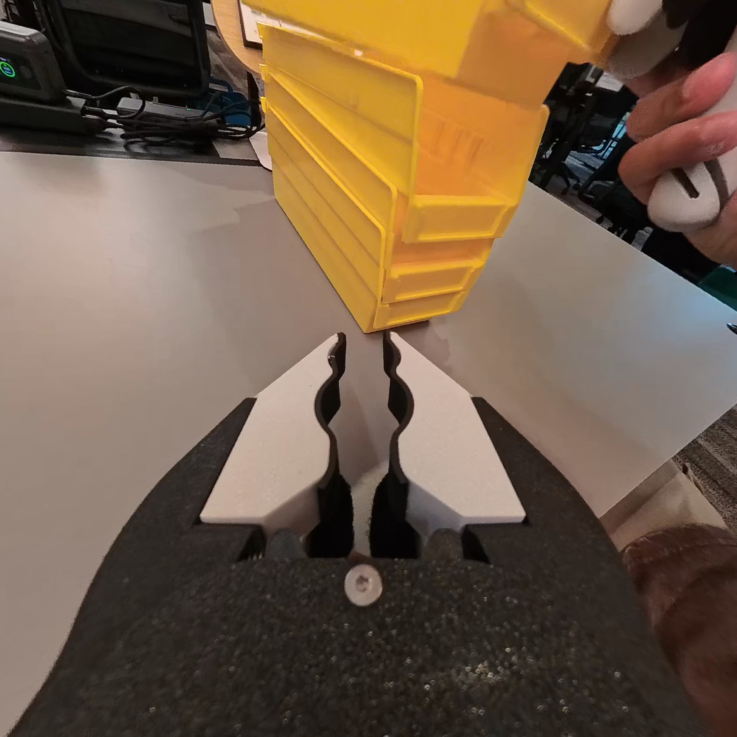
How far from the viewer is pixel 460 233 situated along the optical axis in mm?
214

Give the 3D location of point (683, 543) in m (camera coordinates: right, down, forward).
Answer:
(0.290, 0.160, 0.286)

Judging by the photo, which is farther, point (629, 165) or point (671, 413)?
point (671, 413)

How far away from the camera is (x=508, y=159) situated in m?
0.217

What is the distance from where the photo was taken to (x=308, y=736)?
1.44 inches

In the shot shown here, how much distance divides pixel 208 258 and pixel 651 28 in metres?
0.335

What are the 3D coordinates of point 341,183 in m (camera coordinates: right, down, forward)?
(-0.020, -0.136, 0.229)

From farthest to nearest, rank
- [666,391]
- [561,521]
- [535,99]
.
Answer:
[666,391], [535,99], [561,521]

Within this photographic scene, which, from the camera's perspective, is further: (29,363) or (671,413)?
(671,413)

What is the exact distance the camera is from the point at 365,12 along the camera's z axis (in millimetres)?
165

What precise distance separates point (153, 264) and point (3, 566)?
236 mm

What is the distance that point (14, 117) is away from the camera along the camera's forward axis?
0.375 meters

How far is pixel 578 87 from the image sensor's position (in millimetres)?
2496

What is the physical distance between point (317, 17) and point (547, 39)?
13.7 centimetres

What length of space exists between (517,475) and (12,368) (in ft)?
0.947

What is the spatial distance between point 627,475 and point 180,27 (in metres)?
1.989

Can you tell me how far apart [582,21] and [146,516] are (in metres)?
0.239

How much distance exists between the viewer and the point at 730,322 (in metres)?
0.478

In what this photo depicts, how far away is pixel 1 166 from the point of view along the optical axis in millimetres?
326

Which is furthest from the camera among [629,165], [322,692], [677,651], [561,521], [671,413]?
[671,413]

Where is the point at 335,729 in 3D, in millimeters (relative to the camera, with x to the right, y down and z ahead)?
(-4, 43, 37)

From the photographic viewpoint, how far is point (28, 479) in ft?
0.531

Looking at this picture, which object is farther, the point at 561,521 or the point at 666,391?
the point at 666,391
